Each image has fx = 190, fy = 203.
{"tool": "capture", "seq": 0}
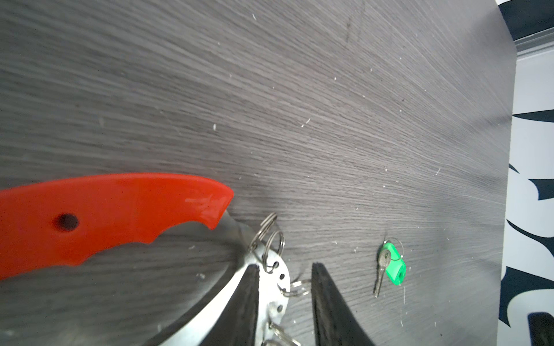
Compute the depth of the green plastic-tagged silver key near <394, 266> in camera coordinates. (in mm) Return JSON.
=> {"answer_mm": 184}
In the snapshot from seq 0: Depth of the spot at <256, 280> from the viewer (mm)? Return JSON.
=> {"answer_mm": 83}
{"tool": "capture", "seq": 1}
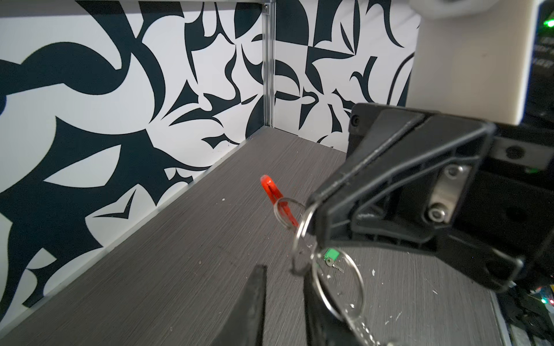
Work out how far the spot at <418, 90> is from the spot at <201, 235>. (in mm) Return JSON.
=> {"answer_mm": 465}
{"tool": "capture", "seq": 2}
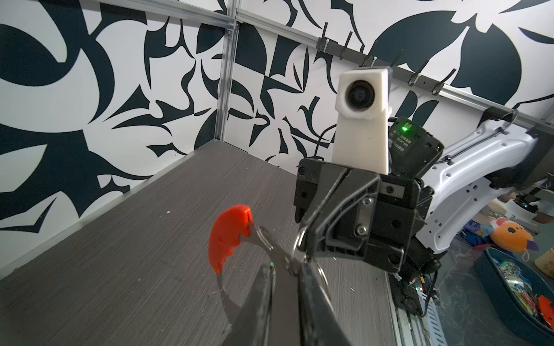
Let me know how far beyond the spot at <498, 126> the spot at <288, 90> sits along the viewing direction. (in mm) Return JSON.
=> {"answer_mm": 439}
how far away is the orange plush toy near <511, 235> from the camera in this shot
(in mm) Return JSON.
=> {"answer_mm": 706}
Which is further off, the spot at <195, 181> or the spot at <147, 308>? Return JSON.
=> {"answer": "spot at <195, 181>"}
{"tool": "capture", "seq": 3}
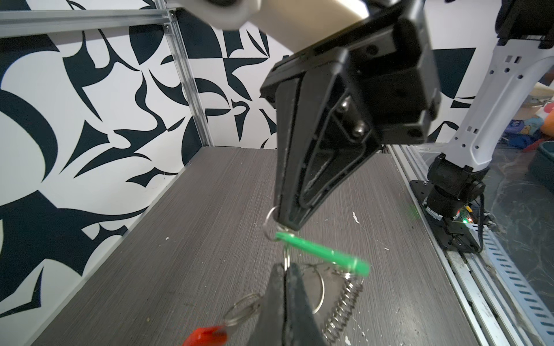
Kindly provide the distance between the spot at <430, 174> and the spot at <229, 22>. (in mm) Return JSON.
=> {"answer_mm": 488}
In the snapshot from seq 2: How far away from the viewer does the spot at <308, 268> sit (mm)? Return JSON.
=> {"answer_mm": 86}
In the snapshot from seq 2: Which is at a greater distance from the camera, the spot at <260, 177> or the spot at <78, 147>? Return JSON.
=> {"answer": "spot at <260, 177>"}
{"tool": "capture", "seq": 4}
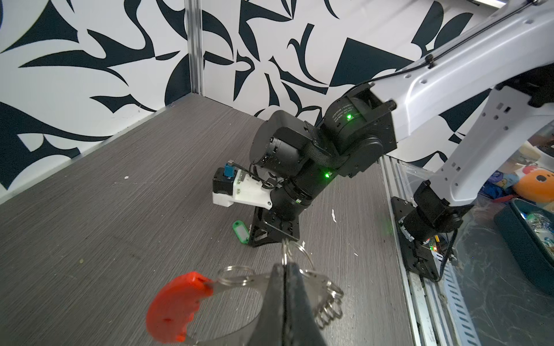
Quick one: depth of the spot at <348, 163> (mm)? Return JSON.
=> {"answer_mm": 228}
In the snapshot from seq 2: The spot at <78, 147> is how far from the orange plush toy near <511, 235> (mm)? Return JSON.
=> {"answer_mm": 1314}
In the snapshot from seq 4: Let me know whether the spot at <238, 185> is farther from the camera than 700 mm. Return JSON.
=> {"answer": false}
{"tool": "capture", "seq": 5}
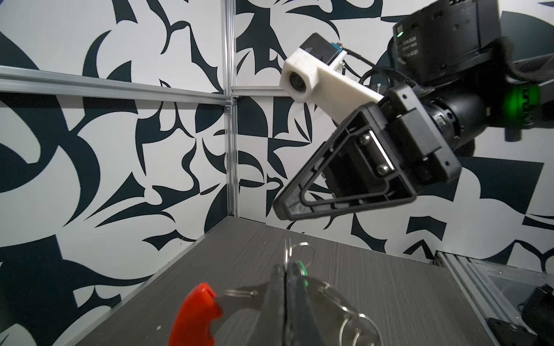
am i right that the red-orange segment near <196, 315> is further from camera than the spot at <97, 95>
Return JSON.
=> {"answer": false}
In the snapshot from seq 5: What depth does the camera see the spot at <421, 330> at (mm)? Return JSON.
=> {"answer_mm": 380}
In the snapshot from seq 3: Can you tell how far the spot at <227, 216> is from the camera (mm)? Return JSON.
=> {"answer_mm": 506}
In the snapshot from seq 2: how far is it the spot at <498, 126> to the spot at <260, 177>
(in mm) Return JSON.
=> {"answer_mm": 608}
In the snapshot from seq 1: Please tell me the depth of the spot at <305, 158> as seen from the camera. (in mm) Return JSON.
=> {"answer_mm": 677}
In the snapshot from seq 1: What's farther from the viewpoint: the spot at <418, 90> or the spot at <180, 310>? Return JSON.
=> {"answer": "spot at <180, 310>"}
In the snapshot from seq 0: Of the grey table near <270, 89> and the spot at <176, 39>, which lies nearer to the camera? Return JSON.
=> {"answer": "spot at <176, 39>"}
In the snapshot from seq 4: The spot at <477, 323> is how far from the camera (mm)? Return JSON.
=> {"answer_mm": 365}
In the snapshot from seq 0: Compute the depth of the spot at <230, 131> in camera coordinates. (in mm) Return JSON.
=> {"answer_mm": 104}
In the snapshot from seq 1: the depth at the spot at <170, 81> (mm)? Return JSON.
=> {"answer_mm": 452}
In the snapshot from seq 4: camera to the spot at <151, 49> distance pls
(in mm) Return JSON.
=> {"answer_mm": 529}
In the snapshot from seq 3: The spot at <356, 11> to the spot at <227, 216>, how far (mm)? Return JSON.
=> {"answer_mm": 491}
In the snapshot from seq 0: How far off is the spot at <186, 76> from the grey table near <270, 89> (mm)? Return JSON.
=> {"answer_mm": 45}
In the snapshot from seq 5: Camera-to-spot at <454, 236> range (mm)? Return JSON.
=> {"answer_mm": 583}
